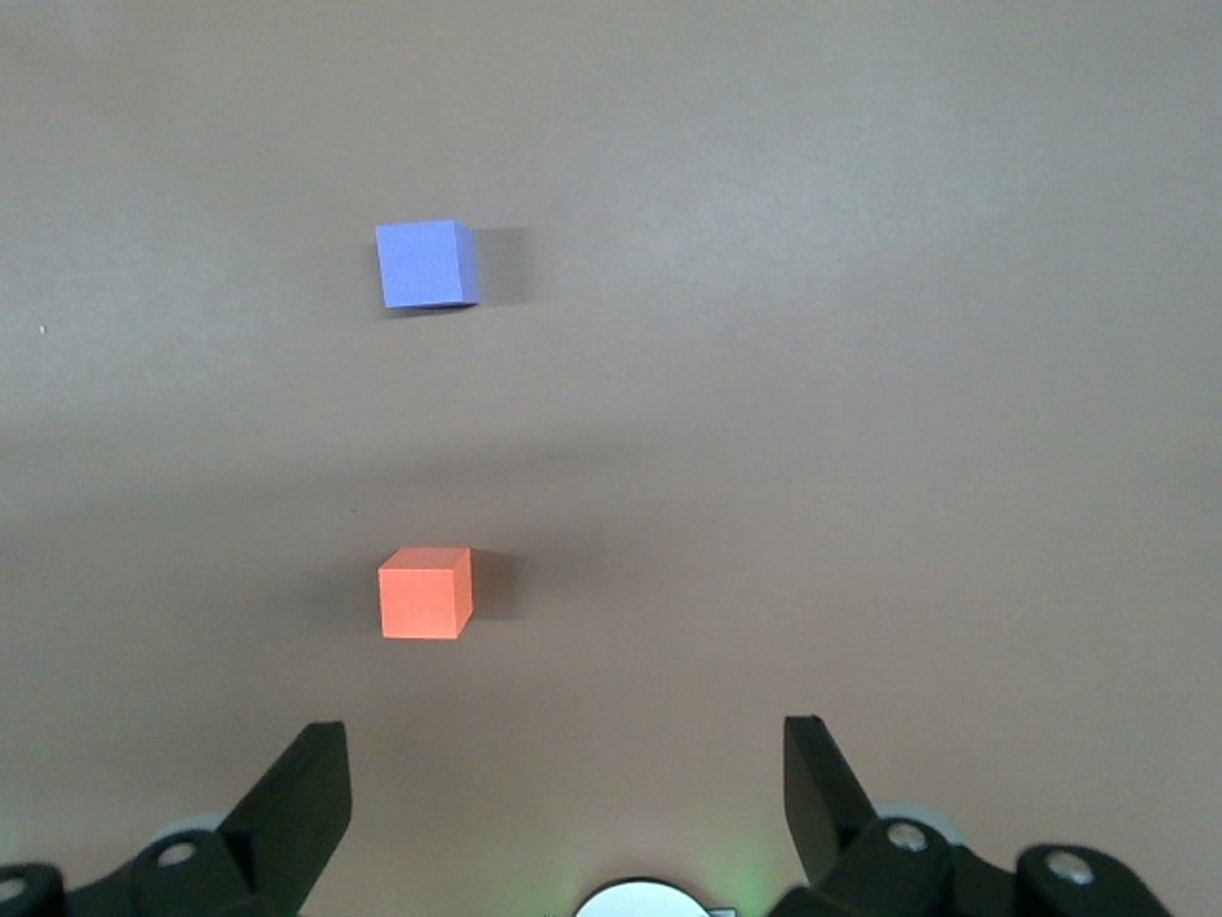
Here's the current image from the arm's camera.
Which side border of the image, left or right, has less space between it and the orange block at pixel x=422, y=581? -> left
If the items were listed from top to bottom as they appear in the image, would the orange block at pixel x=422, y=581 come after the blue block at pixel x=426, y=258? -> yes
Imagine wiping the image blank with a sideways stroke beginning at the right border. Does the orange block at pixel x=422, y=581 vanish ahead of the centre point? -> no
